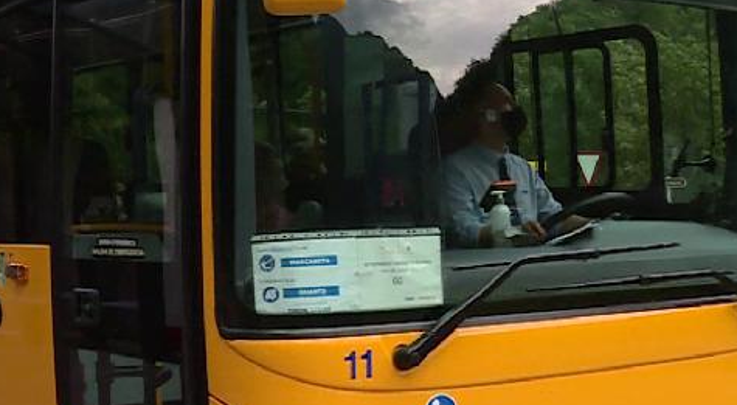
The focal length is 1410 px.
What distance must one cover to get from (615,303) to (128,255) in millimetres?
1578

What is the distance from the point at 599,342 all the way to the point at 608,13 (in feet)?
3.56

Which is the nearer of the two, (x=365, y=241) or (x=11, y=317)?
(x=365, y=241)

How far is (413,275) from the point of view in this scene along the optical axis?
4132 mm

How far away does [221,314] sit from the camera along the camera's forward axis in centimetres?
410

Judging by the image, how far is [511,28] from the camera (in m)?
4.47

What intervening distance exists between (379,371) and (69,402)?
140 centimetres

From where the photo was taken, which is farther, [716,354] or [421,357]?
[716,354]

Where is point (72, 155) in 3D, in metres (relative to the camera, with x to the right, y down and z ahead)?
(-1.05, -0.17, 4.94)

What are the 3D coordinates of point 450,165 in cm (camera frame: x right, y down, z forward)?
(24, -11, 421)

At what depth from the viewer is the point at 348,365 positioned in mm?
3999

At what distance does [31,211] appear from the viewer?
5156 millimetres

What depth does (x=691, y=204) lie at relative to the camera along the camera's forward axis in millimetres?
4911

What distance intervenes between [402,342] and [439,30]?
3.12ft

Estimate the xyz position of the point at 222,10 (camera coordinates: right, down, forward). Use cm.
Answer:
(-43, -56, 414)

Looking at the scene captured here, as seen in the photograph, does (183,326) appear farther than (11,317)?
No

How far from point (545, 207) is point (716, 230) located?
0.82m

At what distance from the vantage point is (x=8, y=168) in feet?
17.6

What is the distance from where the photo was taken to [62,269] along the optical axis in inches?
194

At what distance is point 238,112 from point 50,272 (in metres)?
1.28

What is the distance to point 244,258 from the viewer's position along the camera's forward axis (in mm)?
4056
